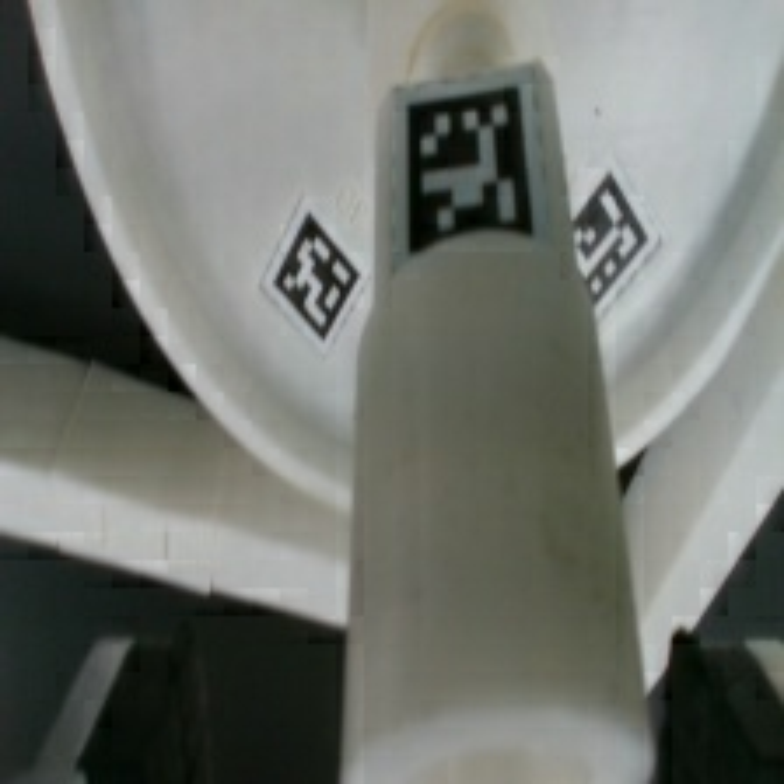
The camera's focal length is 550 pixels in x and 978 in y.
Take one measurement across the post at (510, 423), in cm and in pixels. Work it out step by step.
Physical size ≈ 3.7 cm
Opposite edges: (358, 423), (607, 423)
Size in pixels = 607 − 358 = 249 px
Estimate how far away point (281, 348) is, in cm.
18.2
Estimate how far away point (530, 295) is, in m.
0.080
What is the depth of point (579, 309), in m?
0.085
